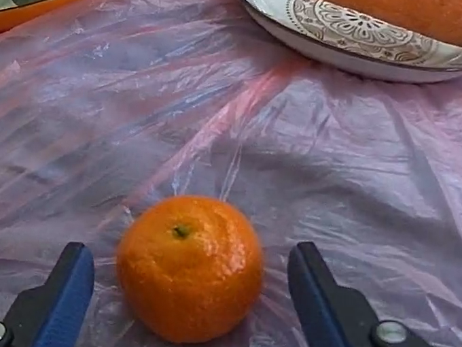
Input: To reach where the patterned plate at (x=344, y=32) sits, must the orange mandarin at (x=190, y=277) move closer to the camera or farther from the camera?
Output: farther
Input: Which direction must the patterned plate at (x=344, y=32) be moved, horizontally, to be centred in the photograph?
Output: left
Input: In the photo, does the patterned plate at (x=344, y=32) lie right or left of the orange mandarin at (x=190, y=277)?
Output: right
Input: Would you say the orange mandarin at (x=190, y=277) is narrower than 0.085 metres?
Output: yep
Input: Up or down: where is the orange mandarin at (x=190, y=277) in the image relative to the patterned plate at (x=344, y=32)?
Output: down
